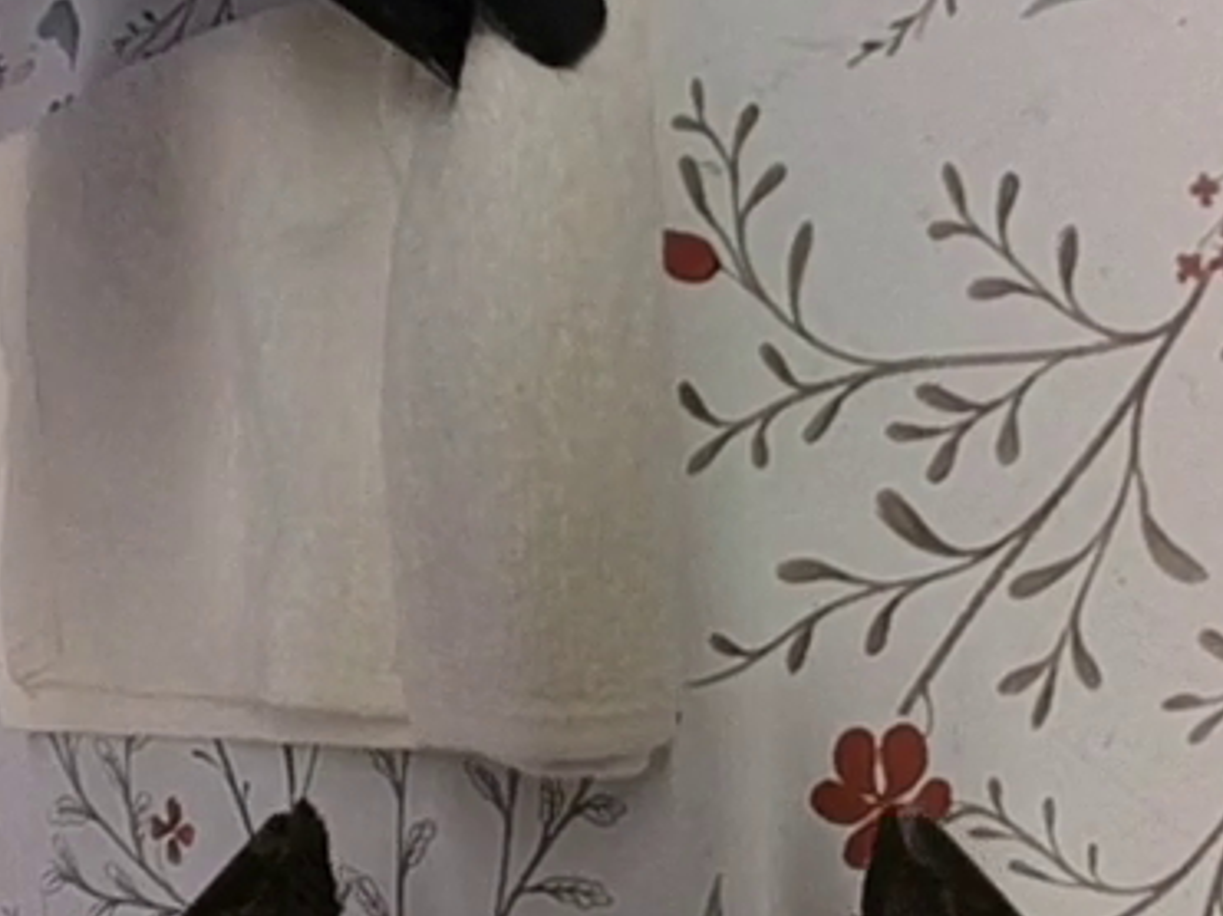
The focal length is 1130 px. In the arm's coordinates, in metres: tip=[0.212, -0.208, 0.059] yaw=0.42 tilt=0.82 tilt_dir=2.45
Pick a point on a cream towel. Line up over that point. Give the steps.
Cream towel: at (324, 433)
Spot straight below the gripper: (784, 779)
Error right in the picture ~ -0.067 m
Error up in the picture ~ 0.051 m
Picture right, in the arm's axes = (cos(yaw), sin(yaw)) = (cos(0.42), sin(0.42)) = (0.913, 0.408)
Picture up, in the arm's axes = (-sin(yaw), cos(yaw)) = (-0.408, 0.913)
Move = error right * picture right + error up * picture up = -0.067 * (0.913, 0.408) + 0.051 * (-0.408, 0.913) = (-0.082, 0.019) m
New position = tip + move = (0.212, -0.208) + (-0.082, 0.019) = (0.130, -0.189) m
Distance to move = sqrt((-0.082)**2 + 0.019**2) = 0.084 m
Lined up before the move (within 0.02 m)? 0.084 >= 0.02, so no
